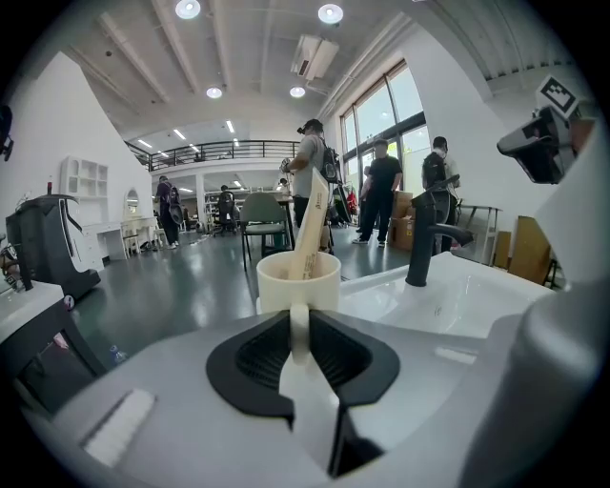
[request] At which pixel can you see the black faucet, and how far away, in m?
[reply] column 425, row 242, 0.21m
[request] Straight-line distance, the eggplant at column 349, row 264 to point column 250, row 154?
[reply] I can't spot any eggplant.
